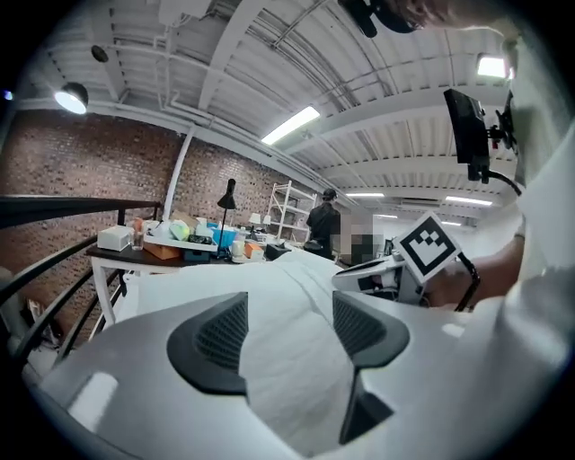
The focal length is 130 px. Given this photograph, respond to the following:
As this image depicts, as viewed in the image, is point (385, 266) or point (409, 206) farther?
point (409, 206)

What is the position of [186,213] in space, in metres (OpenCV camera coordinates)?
(-1.982, -0.256, 2.198)

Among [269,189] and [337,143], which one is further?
[269,189]

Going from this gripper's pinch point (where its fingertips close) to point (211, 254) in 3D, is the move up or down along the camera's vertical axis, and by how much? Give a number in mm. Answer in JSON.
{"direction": "down", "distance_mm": 120}

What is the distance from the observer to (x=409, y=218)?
4566 mm

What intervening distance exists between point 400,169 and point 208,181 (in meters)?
4.070

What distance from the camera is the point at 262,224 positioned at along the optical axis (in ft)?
10.584

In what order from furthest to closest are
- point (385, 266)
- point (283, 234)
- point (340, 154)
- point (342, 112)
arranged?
point (283, 234)
point (340, 154)
point (342, 112)
point (385, 266)

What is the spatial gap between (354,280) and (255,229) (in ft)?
9.404

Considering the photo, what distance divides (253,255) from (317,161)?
3.551 metres

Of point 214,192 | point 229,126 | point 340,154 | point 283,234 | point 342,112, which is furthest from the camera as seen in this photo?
point 283,234

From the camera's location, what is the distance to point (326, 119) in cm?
193.3

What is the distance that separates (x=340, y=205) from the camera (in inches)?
207.92

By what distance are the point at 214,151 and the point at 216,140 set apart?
23.2 cm

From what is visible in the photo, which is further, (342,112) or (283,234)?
(283,234)

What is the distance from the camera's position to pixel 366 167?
9.842 ft

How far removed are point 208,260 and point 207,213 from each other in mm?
2197

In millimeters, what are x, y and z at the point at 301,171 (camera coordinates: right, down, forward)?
(284, -1560, 3632)

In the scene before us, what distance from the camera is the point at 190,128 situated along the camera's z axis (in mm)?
1864

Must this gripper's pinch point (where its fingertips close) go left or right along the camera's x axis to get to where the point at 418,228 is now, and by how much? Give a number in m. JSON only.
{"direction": "right", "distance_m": 0.145}

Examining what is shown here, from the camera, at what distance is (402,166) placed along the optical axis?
234.7 cm

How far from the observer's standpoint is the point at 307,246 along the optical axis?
66.44 inches

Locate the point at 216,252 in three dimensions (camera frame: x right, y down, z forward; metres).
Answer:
(-0.465, 0.163, 0.782)

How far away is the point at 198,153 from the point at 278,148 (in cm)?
175.8

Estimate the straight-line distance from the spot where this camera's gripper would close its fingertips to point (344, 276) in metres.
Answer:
0.121

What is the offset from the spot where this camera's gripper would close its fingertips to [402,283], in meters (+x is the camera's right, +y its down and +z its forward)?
(0.133, 0.018, 0.026)

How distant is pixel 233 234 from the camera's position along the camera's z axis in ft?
3.474
